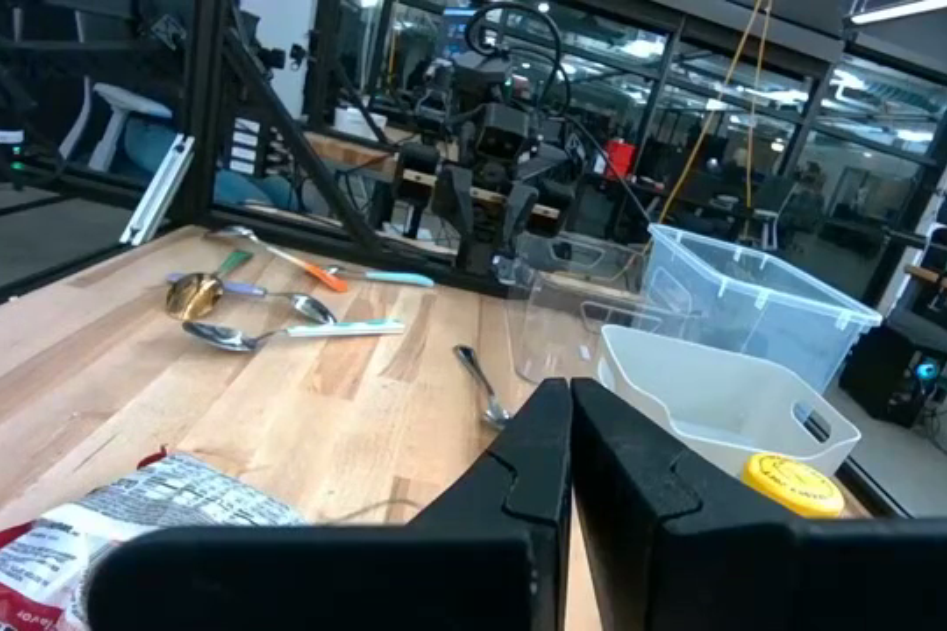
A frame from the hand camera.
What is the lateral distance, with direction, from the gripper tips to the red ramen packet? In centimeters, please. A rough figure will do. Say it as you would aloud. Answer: Twenty centimetres left
